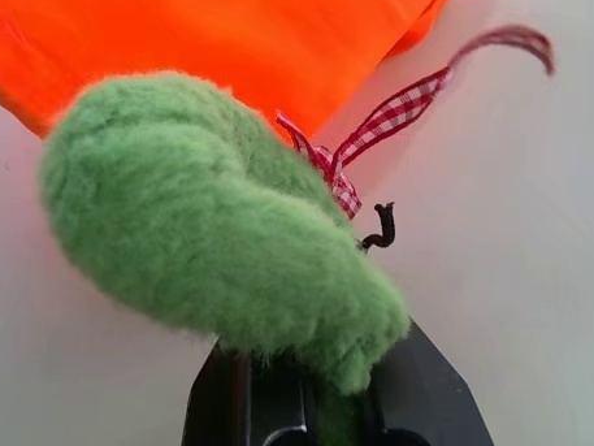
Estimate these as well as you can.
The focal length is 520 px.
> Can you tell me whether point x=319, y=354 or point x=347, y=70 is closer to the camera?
point x=319, y=354
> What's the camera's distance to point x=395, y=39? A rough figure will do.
approx. 16 centimetres
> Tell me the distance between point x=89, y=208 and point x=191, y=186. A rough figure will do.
approx. 1 centimetre
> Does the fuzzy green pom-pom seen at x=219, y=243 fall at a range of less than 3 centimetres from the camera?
no
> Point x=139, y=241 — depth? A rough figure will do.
approx. 5 centimetres
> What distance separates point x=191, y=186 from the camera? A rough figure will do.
approx. 6 centimetres
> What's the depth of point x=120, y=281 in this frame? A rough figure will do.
approx. 6 centimetres
